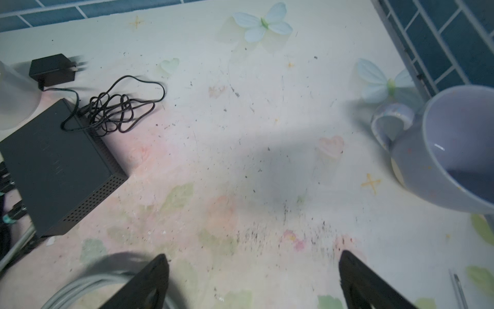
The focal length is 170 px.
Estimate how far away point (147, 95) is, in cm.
28.7
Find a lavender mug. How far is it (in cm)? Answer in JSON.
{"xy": [454, 149], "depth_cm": 22.1}
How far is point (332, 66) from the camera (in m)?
0.29
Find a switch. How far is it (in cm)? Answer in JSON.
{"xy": [53, 165], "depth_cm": 22.7}
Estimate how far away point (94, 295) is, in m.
0.20
